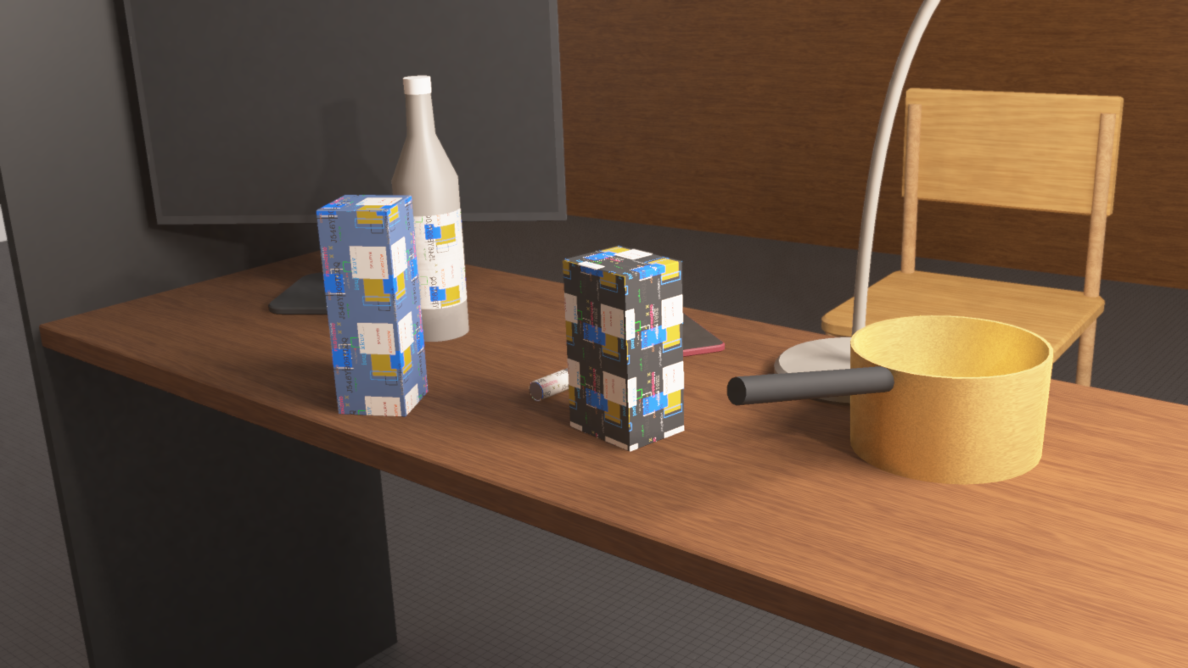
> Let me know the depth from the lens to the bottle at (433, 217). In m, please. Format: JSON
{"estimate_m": 1.38}
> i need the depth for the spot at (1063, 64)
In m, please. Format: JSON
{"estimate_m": 4.02}
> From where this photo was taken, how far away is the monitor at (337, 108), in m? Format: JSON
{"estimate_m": 1.54}
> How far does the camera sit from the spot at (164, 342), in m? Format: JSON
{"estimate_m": 1.46}
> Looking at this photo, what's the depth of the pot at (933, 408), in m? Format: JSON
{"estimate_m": 1.00}
